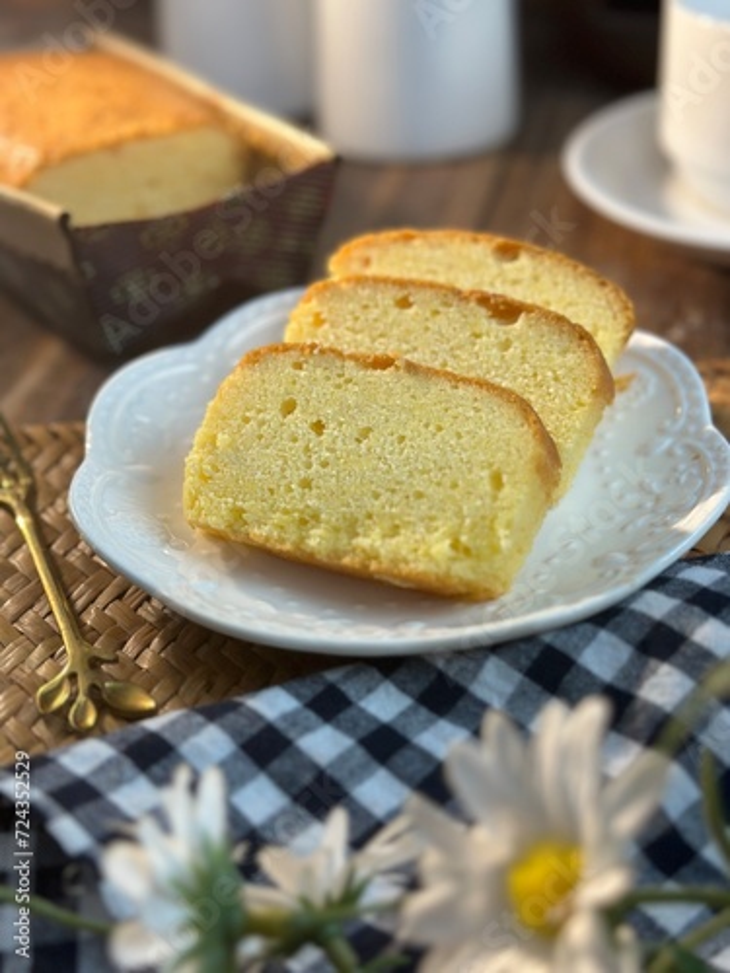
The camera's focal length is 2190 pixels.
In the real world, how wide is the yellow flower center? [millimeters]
15 millimeters
